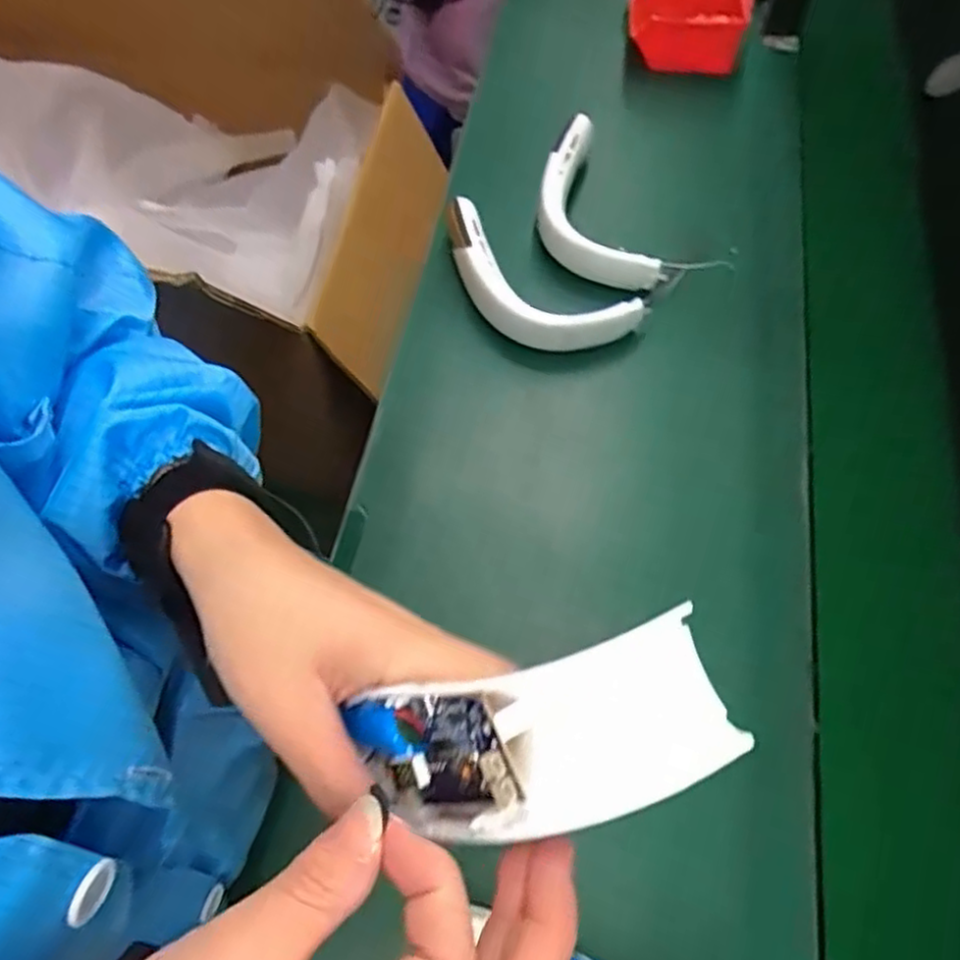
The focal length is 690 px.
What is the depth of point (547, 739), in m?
0.185
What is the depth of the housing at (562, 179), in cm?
71.6
